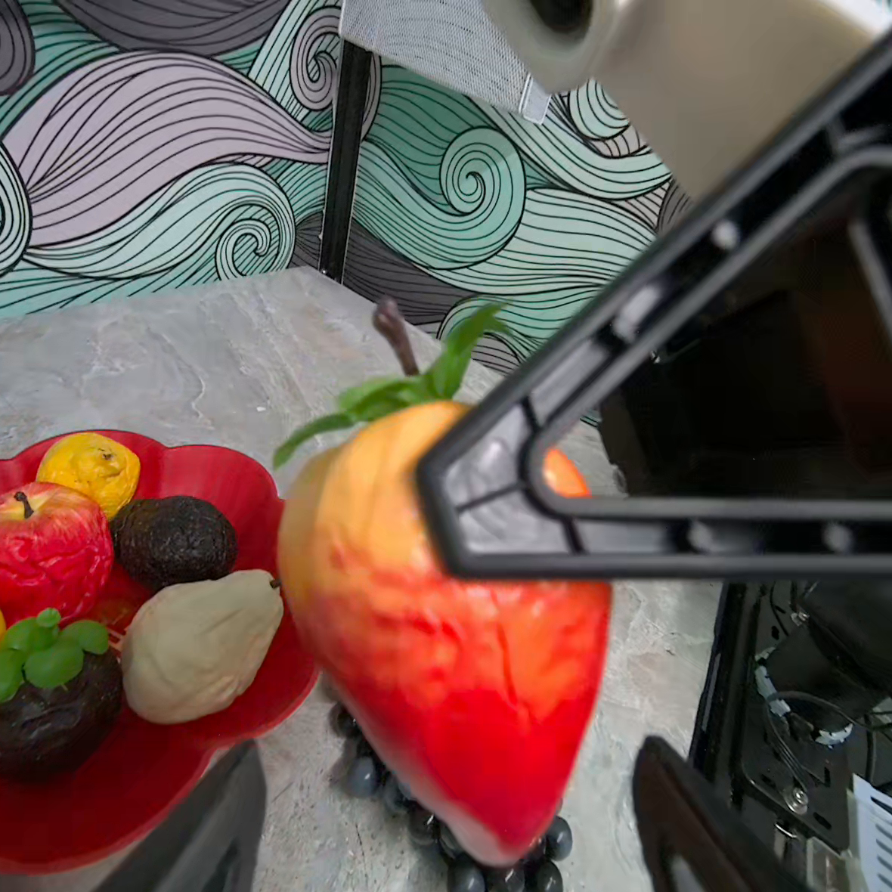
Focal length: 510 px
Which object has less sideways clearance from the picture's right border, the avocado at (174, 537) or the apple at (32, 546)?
The avocado.

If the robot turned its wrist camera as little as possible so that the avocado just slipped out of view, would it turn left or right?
Right.

